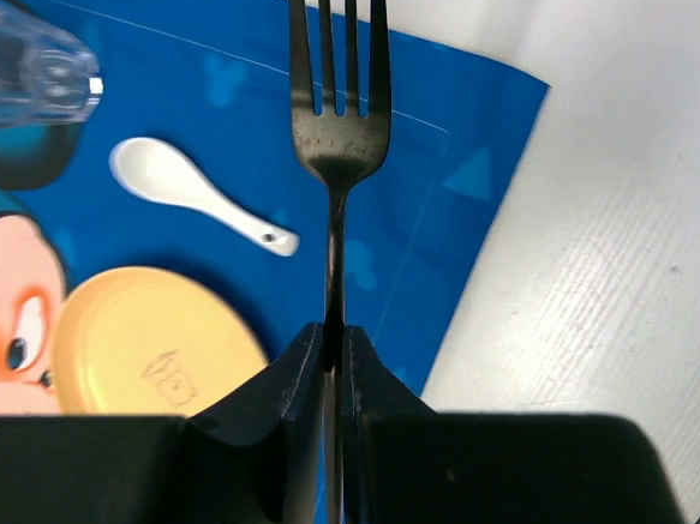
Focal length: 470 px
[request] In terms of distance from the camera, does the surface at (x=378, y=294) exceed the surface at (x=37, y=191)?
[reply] no
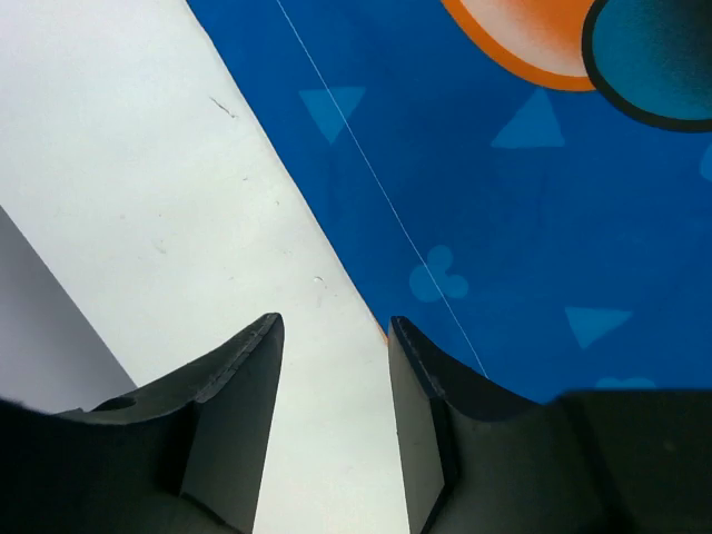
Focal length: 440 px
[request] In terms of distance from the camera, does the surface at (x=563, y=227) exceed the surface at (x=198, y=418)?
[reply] yes
